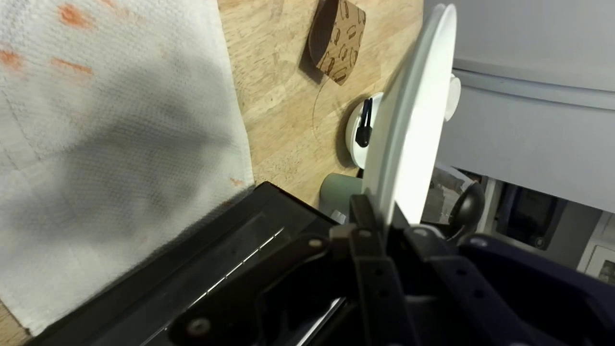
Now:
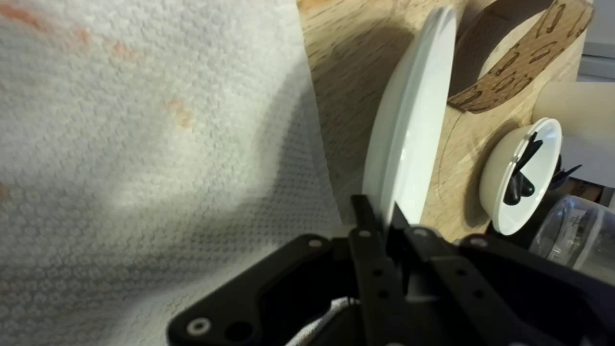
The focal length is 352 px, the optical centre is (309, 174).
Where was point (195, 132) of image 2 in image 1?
[168, 62]
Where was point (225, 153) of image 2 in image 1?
[182, 74]
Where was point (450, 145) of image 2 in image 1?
[319, 102]
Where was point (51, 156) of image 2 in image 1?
[109, 60]
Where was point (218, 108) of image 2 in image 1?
[180, 52]
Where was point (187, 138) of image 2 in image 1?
[164, 63]
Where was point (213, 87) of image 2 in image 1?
[177, 41]
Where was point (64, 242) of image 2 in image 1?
[110, 101]
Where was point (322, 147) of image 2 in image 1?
[233, 83]
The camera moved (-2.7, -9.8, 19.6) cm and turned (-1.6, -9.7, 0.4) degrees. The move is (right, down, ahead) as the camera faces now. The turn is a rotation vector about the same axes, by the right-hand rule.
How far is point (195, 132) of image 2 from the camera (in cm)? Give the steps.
Match in image 1: (168, 62)
Lens distortion: small
Corrected for the turn = (168, 62) rotated by (1.6, 9.7, -0.4) degrees = (232, 58)
Parallax in y = 58 − 132 = -74 px
Pixels from centre = 58 − 174 = -116 px
Depth = (focal length × move down − pixels from centre × move ahead) / parallax = (352 × (-9.8) − (-116) × 19.6) / (-74) = (-3449.6 − (-2273.6)) / (-74) = -1176 / (-74) = 15.9 cm
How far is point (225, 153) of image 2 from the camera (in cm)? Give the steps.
Match in image 1: (182, 74)
Lens distortion: small
Corrected for the turn = (182, 74) rotated by (1.6, 9.7, -0.4) degrees = (245, 69)
Parallax in y = 69 − 153 = -84 px
Pixels from centre = 69 − 174 = -105 px
Depth = (focal length × move down − pixels from centre × move ahead) / parallax = (352 × (-9.8) − (-105) × 19.6) / (-84) = (-3449.6 − (-2058)) / (-84) = -1391.6 / (-84) = 16.6 cm
